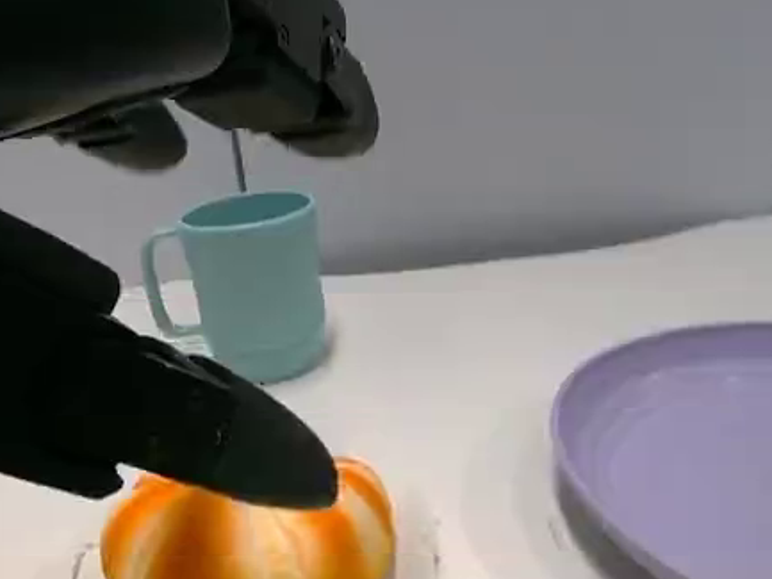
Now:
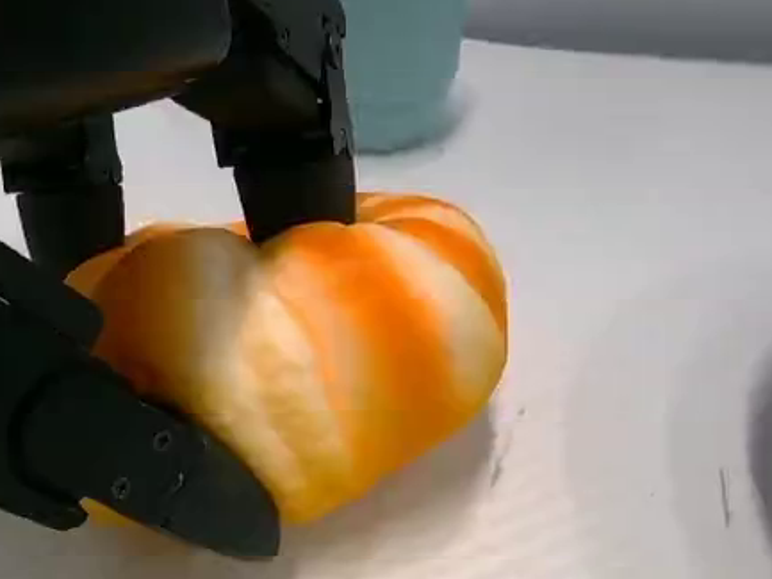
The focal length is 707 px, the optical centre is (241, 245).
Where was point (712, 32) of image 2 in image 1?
[471, 250]
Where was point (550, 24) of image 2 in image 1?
[370, 262]
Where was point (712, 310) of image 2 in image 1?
[520, 434]
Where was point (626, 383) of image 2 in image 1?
[489, 489]
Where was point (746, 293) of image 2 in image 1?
[535, 419]
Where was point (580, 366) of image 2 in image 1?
[461, 486]
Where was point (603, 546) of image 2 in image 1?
[503, 577]
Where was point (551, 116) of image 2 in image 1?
[394, 332]
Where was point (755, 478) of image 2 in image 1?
[564, 519]
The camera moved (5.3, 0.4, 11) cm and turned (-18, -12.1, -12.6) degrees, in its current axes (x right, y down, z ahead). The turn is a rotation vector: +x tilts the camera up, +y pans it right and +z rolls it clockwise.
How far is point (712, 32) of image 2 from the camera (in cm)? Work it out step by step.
Same point in image 1: (471, 250)
Lens distortion: too large to triangulate
Depth ≈ 32.9 cm
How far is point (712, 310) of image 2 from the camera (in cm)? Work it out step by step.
Same point in image 1: (520, 434)
Lens distortion: small
Corrected for the turn = (520, 434) rotated by (18, 12.1, 12.6) degrees = (663, 292)
Parallax in x = 663 - 712 = -49 px
Pixels from centre = 663 - 241 = 422 px
Depth = (focal length * move right - pixels from centre * move ahead) / parallax = (707 * 5.3 - 422 * 11) / (-49) = (3747.1 - 4642) / (-49) = -894.9 / (-49) = 18.3 cm
